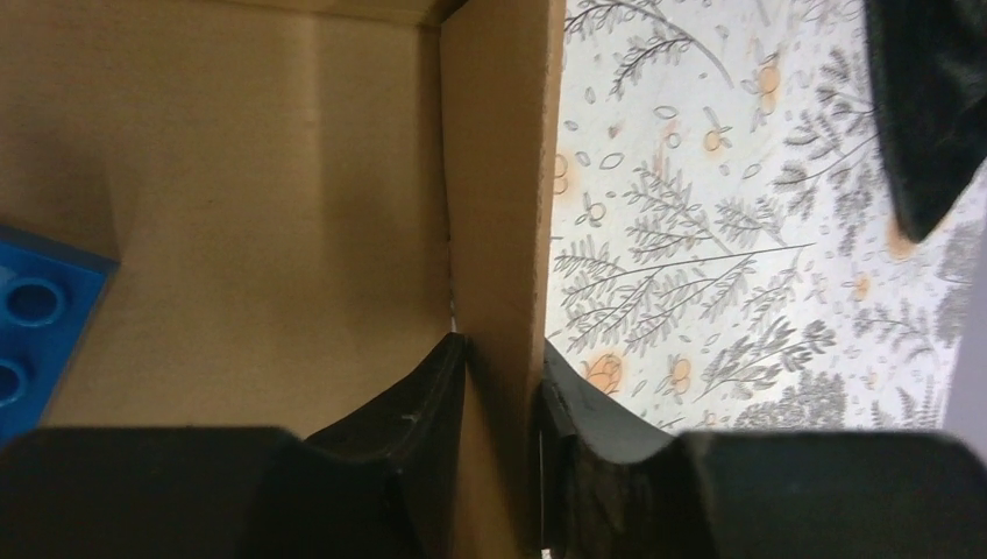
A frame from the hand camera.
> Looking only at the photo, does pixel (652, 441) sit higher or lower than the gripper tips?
Lower
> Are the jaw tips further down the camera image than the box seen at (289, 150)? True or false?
True
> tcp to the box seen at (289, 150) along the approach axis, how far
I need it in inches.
About 1.1 inches
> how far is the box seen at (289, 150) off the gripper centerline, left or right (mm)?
Left: 53 millimetres
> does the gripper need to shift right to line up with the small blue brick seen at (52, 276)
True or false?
False
